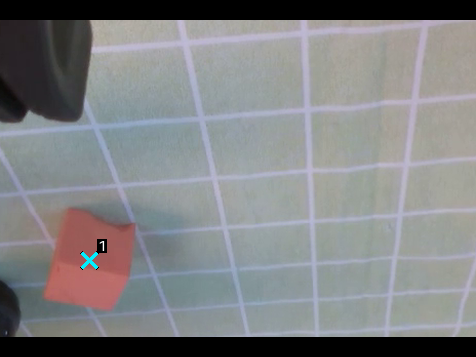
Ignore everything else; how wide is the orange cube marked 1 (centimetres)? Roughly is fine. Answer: 4 centimeters
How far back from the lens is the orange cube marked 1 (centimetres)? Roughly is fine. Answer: 30 centimeters
